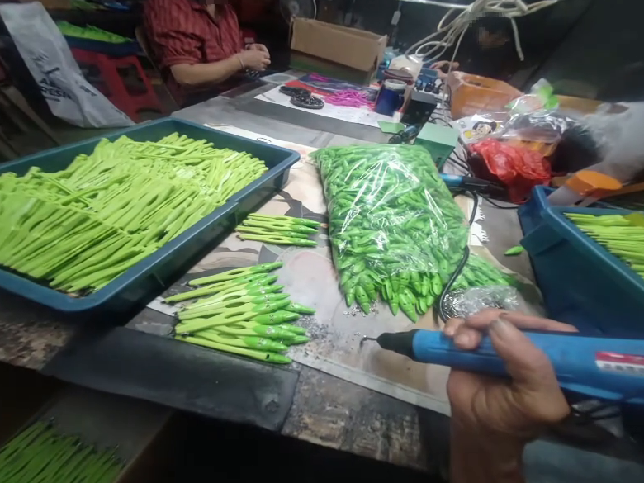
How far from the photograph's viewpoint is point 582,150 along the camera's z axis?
671 millimetres

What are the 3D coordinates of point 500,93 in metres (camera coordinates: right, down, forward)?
(0.882, -0.976, 1.249)

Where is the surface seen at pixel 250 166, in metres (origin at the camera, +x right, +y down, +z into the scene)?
(-0.127, -0.179, 0.460)

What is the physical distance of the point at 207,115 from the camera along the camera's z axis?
0.713 m

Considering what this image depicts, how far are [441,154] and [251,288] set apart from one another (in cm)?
57.5

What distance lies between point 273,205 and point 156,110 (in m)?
2.302

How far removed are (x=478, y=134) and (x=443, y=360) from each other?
3.153 feet

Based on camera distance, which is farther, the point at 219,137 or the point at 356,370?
the point at 219,137

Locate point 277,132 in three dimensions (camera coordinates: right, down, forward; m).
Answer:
(-0.122, -0.397, 0.699)

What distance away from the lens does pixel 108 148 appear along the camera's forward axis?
1.277ft

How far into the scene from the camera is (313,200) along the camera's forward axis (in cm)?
48.8

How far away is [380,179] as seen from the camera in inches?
16.93

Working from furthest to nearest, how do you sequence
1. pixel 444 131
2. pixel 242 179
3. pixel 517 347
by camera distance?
1. pixel 444 131
2. pixel 242 179
3. pixel 517 347

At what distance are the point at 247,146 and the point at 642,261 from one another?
59.5 cm

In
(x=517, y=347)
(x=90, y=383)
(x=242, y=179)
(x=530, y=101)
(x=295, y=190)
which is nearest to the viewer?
(x=517, y=347)

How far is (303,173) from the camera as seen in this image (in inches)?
21.57

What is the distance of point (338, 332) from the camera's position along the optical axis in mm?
306

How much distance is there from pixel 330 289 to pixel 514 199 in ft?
2.315

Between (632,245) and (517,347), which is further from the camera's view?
(632,245)

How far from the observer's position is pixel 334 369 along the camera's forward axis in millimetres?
276

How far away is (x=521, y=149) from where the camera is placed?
67.1 cm

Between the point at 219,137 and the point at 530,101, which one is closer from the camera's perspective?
the point at 219,137

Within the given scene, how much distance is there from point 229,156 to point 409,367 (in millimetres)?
505
